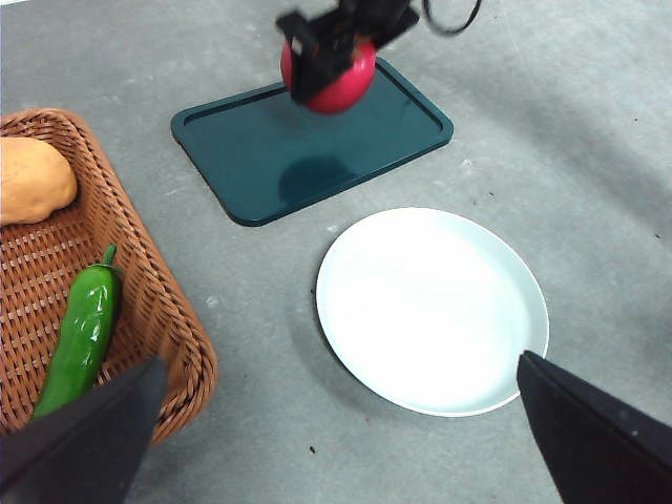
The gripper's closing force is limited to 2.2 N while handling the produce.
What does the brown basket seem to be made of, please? Woven wicker or rattan
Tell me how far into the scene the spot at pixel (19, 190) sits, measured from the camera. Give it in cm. 34.5 centimetres
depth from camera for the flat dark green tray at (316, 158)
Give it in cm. 47.5 centimetres
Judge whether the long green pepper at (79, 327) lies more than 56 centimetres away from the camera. No
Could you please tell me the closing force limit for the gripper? 2.2 N
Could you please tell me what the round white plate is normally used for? It is normally used for serving or holding food.
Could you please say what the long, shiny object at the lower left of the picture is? A green pepper
